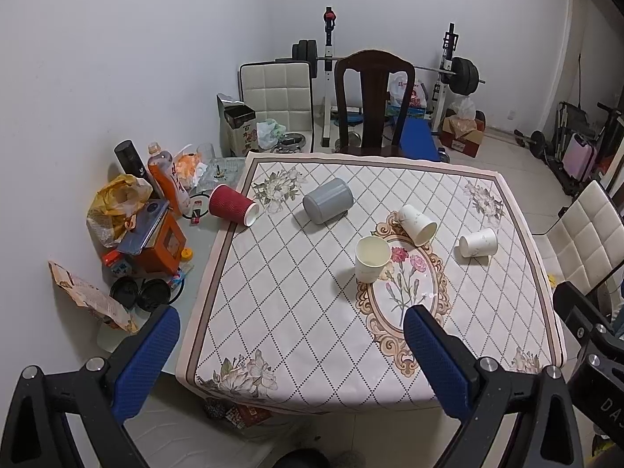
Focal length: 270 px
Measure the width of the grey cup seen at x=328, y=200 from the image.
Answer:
0.121 meters
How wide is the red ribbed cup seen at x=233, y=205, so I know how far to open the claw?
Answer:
0.074 meters
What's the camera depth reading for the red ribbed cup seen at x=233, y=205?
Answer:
0.647 meters
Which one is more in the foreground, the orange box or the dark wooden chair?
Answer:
the orange box
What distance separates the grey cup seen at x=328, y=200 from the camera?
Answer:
0.625 meters
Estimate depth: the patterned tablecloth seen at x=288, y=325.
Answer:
0.514 meters
